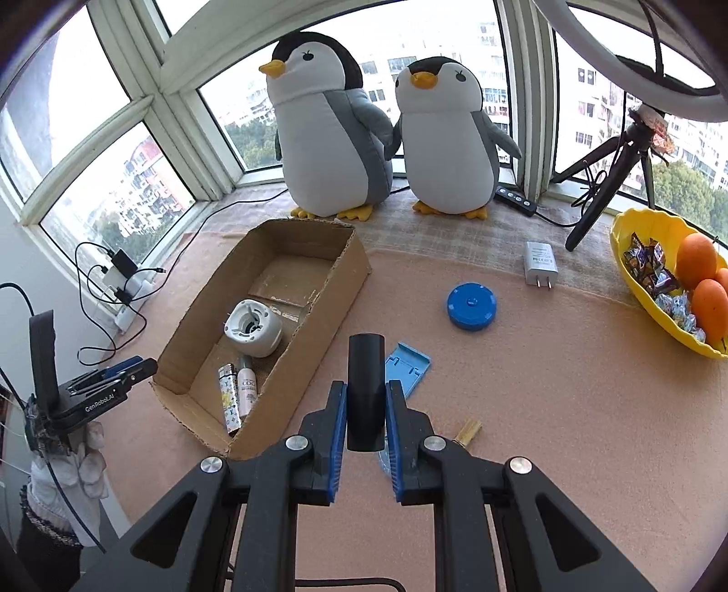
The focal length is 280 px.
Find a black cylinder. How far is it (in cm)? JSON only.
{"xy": [366, 392], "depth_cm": 11.8}
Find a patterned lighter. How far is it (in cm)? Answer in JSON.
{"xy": [229, 401], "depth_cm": 26.2}
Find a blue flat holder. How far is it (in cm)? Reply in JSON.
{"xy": [407, 367], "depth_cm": 24.9}
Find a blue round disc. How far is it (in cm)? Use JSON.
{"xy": [471, 306], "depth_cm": 25.4}
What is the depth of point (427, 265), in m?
0.31
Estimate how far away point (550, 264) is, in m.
0.24
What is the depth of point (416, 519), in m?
0.18
